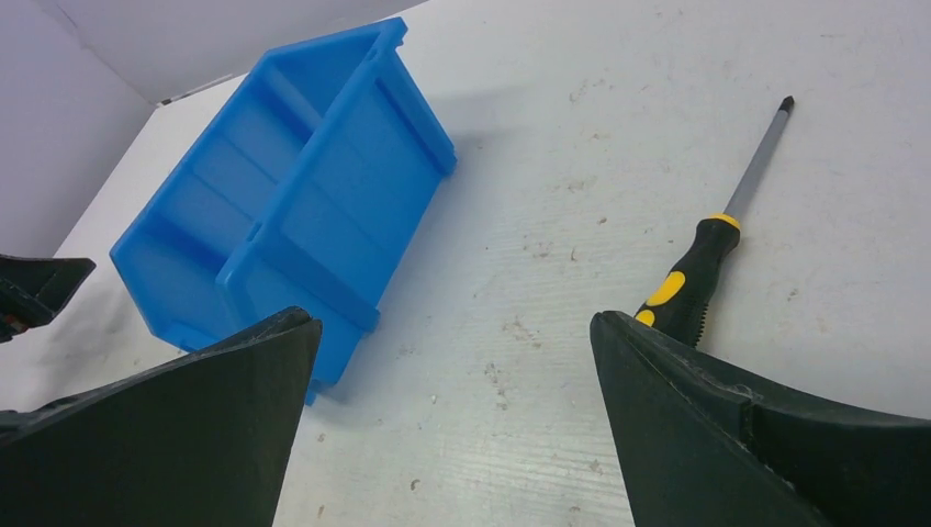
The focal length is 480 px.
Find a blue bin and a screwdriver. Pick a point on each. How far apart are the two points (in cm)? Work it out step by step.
Blue bin: pixel (272, 227), depth ≈ 25.1 cm
Screwdriver: pixel (673, 310), depth ≈ 21.2 cm
Difference in the image plane ≈ 19.8 cm
Depth difference = 25.1 - 21.2 = 3.9 cm
Total distance = √(difference in the image plane² + depth difference²) = √(19.8² + 3.9²) = 20.2 cm
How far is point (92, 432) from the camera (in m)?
0.060
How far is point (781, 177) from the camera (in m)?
0.251
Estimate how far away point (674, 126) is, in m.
0.300
